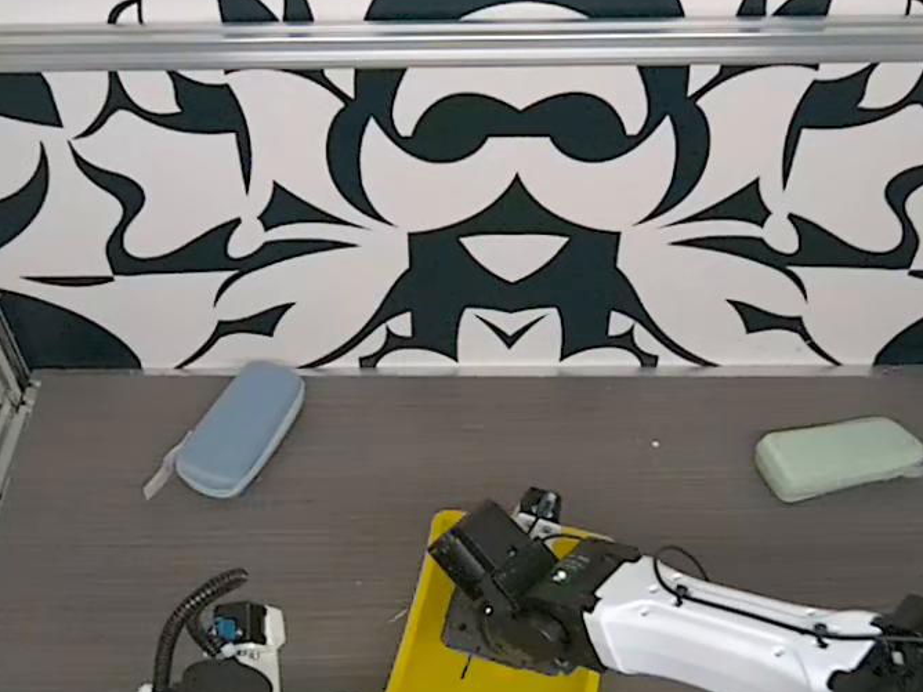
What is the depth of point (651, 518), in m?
1.15
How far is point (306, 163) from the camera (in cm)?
107.1
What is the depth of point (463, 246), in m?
1.16
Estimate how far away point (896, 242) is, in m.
1.15
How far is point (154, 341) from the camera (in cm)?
124.7
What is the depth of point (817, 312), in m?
1.22
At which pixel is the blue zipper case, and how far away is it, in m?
(228, 445), 1.139 m
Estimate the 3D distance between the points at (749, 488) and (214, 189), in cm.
65.4
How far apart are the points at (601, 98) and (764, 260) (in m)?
0.28
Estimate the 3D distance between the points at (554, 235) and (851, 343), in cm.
39.8
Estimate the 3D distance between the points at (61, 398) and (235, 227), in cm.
30.5
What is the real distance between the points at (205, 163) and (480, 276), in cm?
31.6
